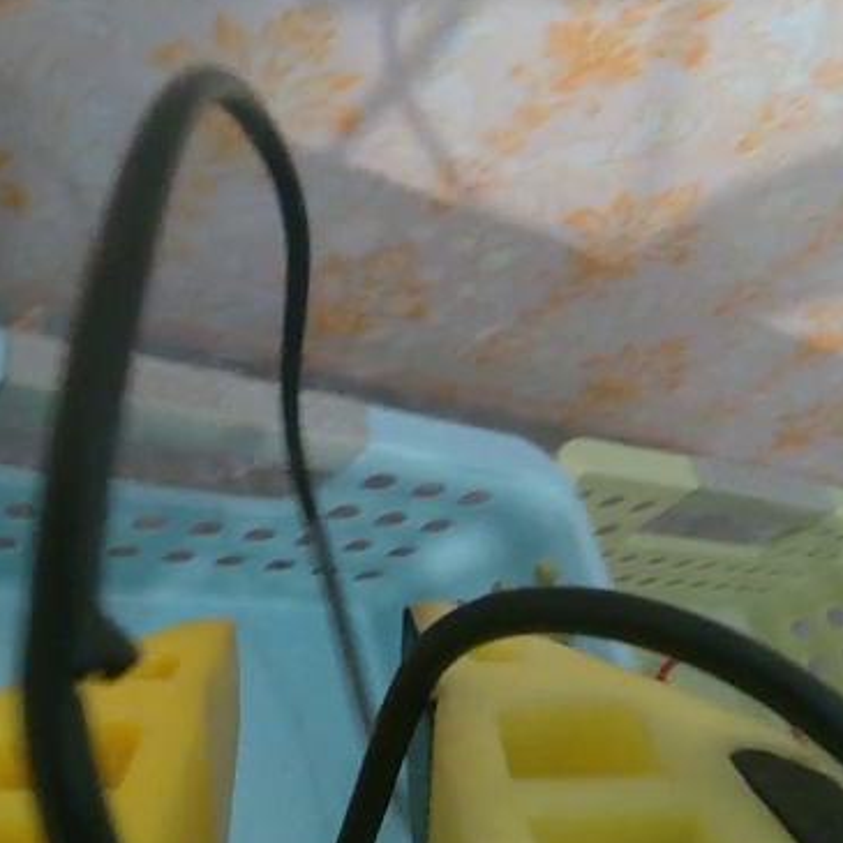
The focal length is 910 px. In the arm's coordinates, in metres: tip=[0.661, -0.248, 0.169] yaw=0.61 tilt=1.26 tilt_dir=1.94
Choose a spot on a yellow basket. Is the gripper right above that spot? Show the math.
Yellow basket: pixel (827, 571)
Spot straight below the gripper: (328, 654)
Offset right in the picture ≈ 0.302 m
Offset up in the picture ≈ 0.128 m
Picture right, in the arm's axes = (cos(yaw), sin(yaw)) = (cos(0.61), sin(0.61)) = (0.820, 0.573)
Picture up, in the arm's axes = (-sin(yaw), cos(yaw)) = (-0.573, 0.820)
Move = offset right × picture right + offset up × picture up = 0.302 × (0.820, 0.573) + 0.128 × (-0.573, 0.820) = (0.174, 0.278) m
Target = tip + move = (0.661, -0.248) + (0.174, 0.278) = (0.835, 0.030) m
Distance to move = √(0.174² + 0.278²) = 0.328 m
Lined up (within 0.02 m)? 0.328 ≥ 0.02, so no
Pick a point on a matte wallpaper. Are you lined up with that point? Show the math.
Matte wallpaper: pixel (659, 68)
Spot straight below the gripper: (328, 654)
Offset right in the picture ≈ 0.100 m
Offset up in the picture ≈ 0.176 m
Picture right, in the arm's axes = (cos(yaw), sin(yaw)) = (cos(0.61), sin(0.61)) = (0.820, 0.573)
Picture up, in the arm's axes = (-sin(yaw), cos(yaw)) = (-0.573, 0.820)
Move = offset right × picture right + offset up × picture up = 0.100 × (0.820, 0.573) + 0.176 × (-0.573, 0.820) = (-0.019, 0.202) m
Target = tip + move = (0.661, -0.248) + (-0.019, 0.202) = (0.642, -0.046) m
Distance to move = √((-0.019)² + 0.202²) = 0.203 m
Lined up (within 0.02 m)? 0.203 ≥ 0.02, so no
